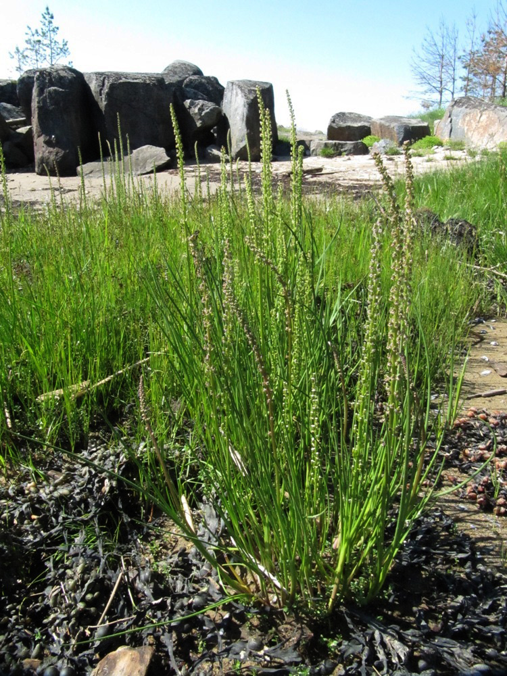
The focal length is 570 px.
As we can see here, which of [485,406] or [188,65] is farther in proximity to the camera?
[188,65]

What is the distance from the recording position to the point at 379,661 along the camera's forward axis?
1.27m

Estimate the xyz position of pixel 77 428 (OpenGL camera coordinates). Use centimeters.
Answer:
(-67, -34, -219)

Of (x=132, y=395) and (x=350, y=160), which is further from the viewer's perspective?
(x=350, y=160)

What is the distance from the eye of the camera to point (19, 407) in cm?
226

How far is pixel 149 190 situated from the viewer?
24.3 ft

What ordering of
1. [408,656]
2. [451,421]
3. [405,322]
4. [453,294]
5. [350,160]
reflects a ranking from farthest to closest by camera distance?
[350,160]
[453,294]
[451,421]
[408,656]
[405,322]

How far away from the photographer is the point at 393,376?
3.66 ft

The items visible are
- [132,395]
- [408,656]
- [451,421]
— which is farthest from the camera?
[132,395]

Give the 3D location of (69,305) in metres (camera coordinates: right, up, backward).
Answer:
(-0.81, 0.14, -2.54)

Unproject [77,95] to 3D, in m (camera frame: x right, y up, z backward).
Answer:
(-3.97, 5.47, -12.95)

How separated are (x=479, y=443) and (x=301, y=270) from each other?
1.02 metres

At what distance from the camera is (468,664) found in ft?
4.17

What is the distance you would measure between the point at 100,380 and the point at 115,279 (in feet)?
2.21

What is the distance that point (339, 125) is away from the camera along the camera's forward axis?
1675 cm

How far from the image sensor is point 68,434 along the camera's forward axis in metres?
2.11

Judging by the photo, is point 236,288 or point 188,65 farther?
point 188,65

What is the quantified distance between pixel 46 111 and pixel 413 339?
1219cm

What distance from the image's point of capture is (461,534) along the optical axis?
1680 mm

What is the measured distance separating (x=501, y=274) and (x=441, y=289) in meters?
1.00

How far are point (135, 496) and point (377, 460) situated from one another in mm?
939

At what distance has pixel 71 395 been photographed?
7.13 feet

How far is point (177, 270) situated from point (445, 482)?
3.96ft
